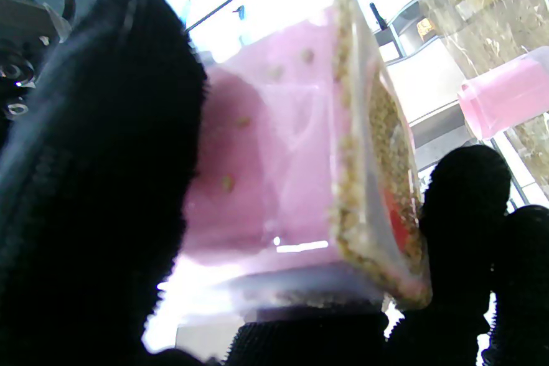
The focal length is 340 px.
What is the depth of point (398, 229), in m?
0.08
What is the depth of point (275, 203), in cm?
7.2
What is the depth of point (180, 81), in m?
0.07
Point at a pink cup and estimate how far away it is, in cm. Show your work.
Position in the image: (523, 88)
Endpoints: (503, 64), (529, 119)
Apparent size = √((529 - 503)² + (119 - 64)²) = 61 px
Physical size ≈ 5.7 cm
Depth = focal length × physical size / apparent size = 340 × 5.7 / 61 = 31.8 cm
